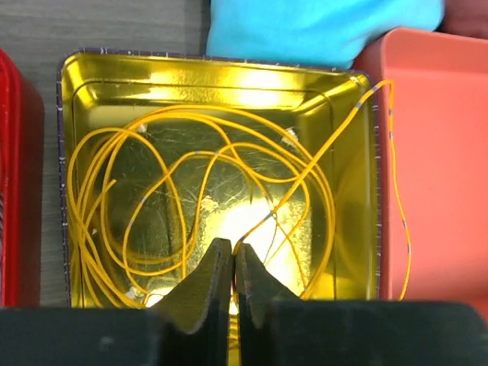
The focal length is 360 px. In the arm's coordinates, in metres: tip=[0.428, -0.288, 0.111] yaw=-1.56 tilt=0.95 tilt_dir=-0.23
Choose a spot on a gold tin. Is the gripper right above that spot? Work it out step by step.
Gold tin: at (84, 84)
Going straight down, the gripper lands at: (191, 237)
Error right in the image ≈ -0.063 m
Error up in the image ≈ 0.086 m
Image right, in the arm's axes = (cos(yaw), sin(yaw)) = (cos(-1.56), sin(-1.56)) = (0.011, -1.000)
Image up, in the arm's axes = (-sin(yaw), cos(yaw)) = (1.000, 0.011)
Move = error right × image right + error up × image up = -0.063 × (0.011, -1.000) + 0.086 × (1.000, 0.011) = (0.085, 0.064) m
Target = tip + move = (0.428, -0.288) + (0.085, 0.064) = (0.513, -0.224) m
Distance to move = √(0.085² + 0.064²) = 0.106 m
Lined up (within 0.02 m)? 0.106 ≥ 0.02, so no
